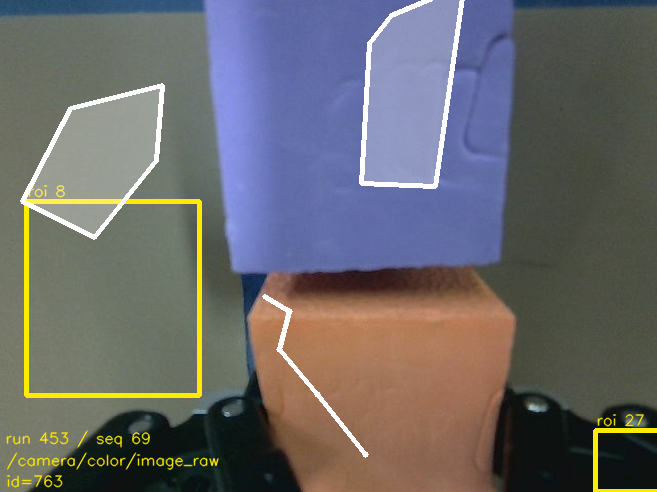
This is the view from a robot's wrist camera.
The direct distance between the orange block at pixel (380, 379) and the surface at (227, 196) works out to 2.1 inches.
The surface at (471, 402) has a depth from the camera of 4.2 inches.
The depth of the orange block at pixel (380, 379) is 4.3 inches.
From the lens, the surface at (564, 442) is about 3.8 inches away.
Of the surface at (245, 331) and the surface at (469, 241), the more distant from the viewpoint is the surface at (245, 331).
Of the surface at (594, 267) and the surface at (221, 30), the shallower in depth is the surface at (221, 30).
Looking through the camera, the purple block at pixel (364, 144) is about 3.8 inches away.
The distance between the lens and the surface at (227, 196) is 4.0 inches.
